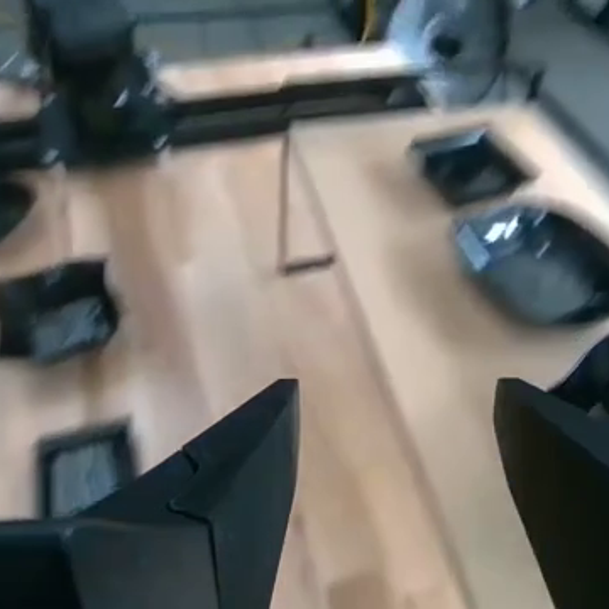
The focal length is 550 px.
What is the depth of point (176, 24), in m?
2.56
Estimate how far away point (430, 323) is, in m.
0.29
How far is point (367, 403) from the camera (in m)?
0.42
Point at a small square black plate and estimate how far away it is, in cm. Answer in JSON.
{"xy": [85, 462], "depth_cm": 36.7}
